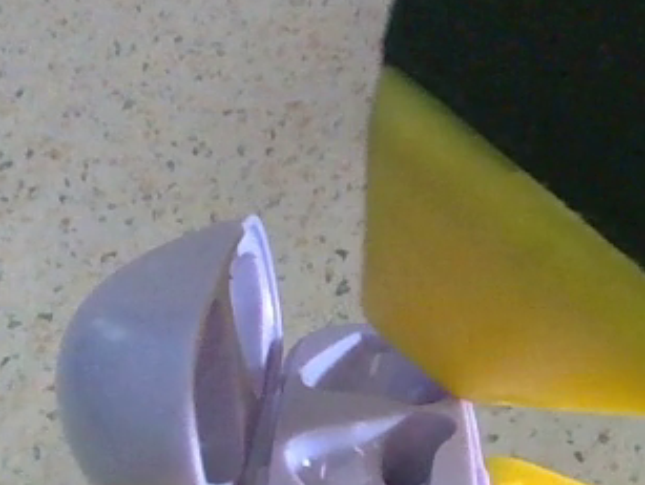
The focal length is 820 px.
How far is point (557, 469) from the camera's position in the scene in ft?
0.559

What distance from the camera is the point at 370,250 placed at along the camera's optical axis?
0.072 m

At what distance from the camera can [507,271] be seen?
0.196ft

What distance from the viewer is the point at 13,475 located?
0.197 m

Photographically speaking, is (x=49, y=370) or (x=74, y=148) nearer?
(x=49, y=370)

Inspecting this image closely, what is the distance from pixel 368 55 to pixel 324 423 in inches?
6.94

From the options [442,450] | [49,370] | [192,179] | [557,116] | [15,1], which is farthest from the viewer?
[15,1]

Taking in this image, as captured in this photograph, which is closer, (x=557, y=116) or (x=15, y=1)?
(x=557, y=116)

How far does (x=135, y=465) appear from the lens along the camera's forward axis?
0.063 m

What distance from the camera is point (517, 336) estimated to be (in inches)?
2.60

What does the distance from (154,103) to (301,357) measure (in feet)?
0.568

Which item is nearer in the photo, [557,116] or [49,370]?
[557,116]

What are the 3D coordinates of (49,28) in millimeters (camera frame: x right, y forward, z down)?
(-91, 274, -72)

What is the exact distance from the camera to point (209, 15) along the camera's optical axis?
0.262m

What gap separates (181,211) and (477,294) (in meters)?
0.168

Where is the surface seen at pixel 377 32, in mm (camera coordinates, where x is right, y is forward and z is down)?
(17, 243, -63)

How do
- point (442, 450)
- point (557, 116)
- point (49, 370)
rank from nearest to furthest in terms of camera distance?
point (557, 116) < point (442, 450) < point (49, 370)

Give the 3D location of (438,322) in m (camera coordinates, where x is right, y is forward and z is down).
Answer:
(0.010, 0.074, 0.007)

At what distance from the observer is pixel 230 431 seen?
7.1cm

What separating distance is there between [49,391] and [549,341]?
6.62 inches

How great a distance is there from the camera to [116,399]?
0.211 feet

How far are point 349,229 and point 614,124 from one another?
16.1cm

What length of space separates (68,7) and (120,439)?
245 mm
